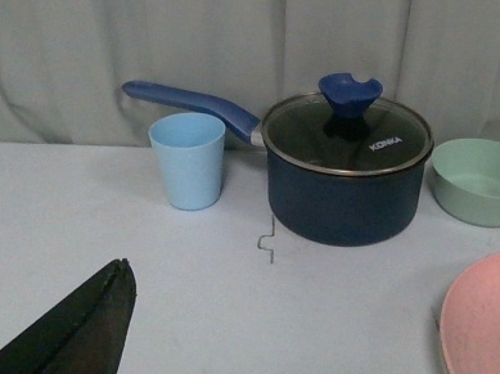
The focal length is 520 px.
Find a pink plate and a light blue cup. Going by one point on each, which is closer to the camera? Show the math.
Pink plate: pixel (490, 332), depth ~ 39.9 cm
Light blue cup: pixel (185, 174), depth ~ 51.2 cm
Depths: 39.9 < 51.2
Closer to the camera: pink plate
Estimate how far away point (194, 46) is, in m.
0.551
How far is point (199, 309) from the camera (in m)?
0.429
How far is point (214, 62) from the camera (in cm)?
56.3
